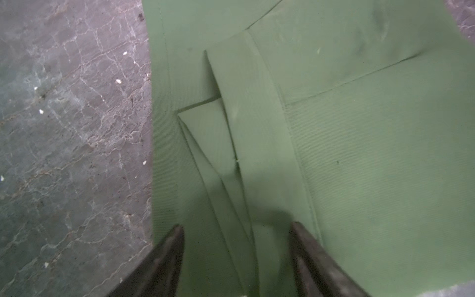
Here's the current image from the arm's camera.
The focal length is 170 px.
**how much sideways and how much vertical for the gripper to target the cloth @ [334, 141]**
The offset is 63 mm right and 39 mm up.

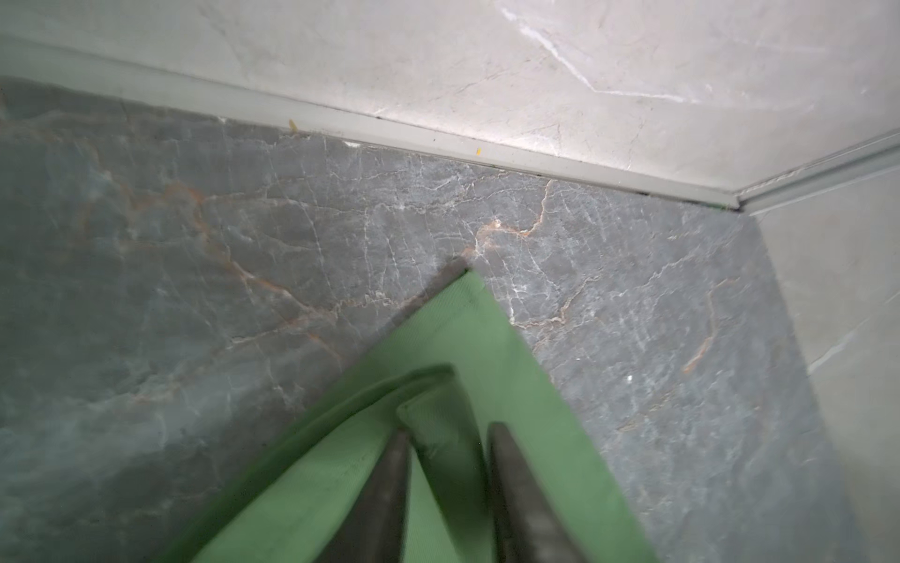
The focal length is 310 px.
**how much sideways and how much vertical for the gripper to target the cloth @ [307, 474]**
The offset is 61 mm left and 47 mm down.

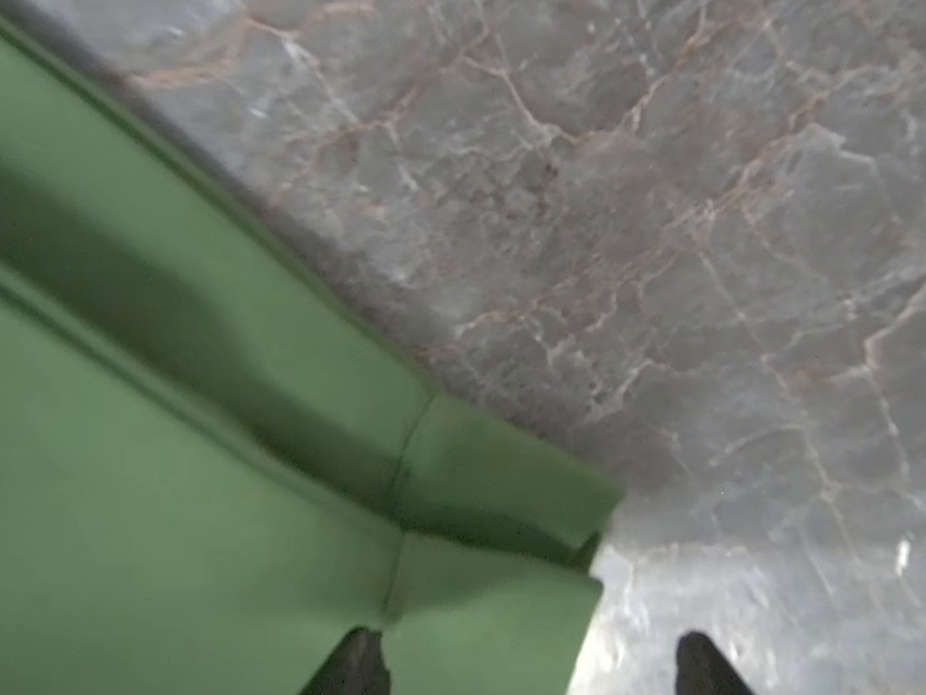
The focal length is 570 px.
**how much sideways and how much vertical for the gripper to target the dark green skirt**
The offset is 85 mm left and 16 mm up.

